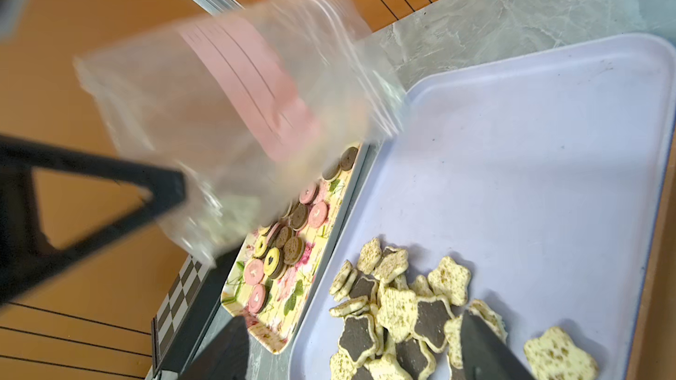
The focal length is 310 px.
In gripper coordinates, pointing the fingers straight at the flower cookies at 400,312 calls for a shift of 3.0 cm right and 9.4 cm down.
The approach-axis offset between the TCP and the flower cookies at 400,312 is 8.1 cm.
